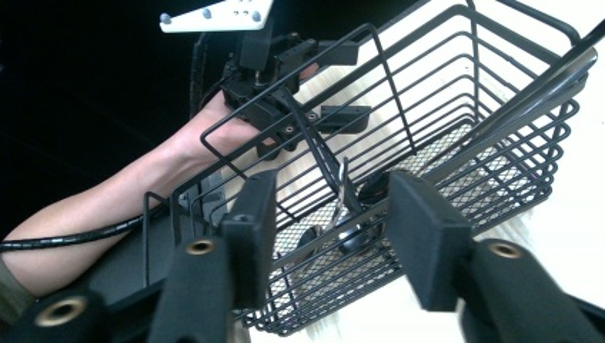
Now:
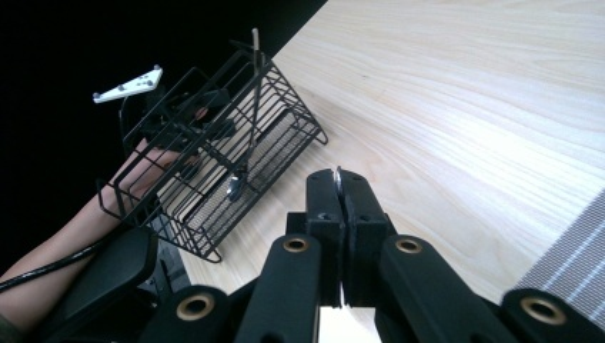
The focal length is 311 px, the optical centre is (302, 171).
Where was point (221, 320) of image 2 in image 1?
on the gripper
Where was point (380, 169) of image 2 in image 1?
out of view
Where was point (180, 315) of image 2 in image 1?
on the gripper
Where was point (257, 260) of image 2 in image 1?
out of view
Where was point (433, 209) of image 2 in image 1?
out of view
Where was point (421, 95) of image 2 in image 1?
out of view
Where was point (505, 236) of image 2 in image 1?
out of view
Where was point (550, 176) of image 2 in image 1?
out of view
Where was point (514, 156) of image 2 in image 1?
out of view
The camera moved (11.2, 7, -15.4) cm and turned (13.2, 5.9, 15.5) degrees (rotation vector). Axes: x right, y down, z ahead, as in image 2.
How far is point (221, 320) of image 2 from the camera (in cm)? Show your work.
Same point in image 1: it moves with the camera, so can't triangulate
Estimated depth ≈ 5.3 cm
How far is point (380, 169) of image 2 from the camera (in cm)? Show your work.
Same point in image 1: out of view, so can't triangulate
Estimated depth ≈ 32.3 cm
